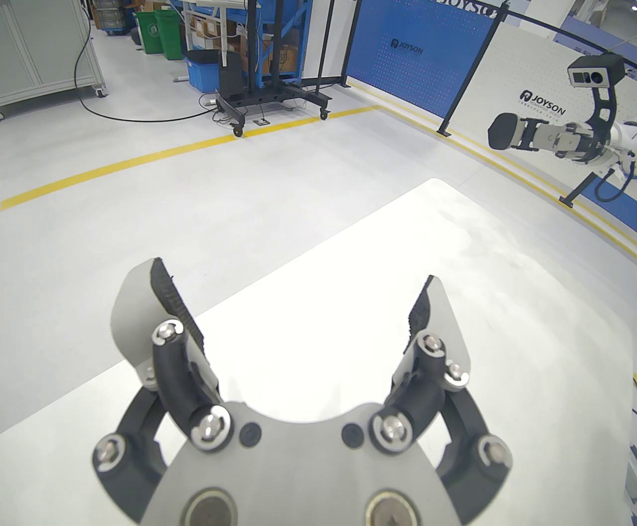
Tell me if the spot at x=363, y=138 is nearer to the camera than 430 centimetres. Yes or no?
yes
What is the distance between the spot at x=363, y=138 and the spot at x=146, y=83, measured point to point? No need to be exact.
230 centimetres
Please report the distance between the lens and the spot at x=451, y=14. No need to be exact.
208 centimetres
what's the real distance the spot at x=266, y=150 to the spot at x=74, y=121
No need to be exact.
154 centimetres
